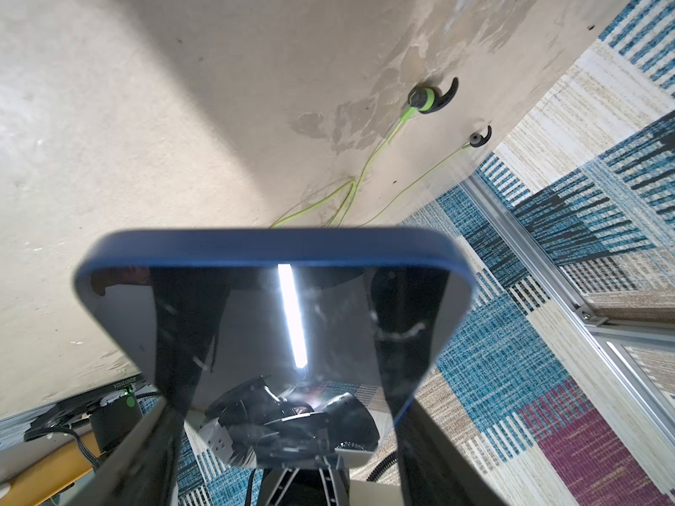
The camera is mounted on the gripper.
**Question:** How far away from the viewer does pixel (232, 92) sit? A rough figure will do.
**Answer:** Approx. 104 mm

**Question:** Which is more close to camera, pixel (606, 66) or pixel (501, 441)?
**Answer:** Pixel (606, 66)

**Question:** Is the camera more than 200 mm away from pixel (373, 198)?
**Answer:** Yes

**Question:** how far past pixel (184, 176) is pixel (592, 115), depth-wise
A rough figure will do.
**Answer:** Approx. 295 mm

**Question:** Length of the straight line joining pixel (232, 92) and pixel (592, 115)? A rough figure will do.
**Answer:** Approx. 500 mm

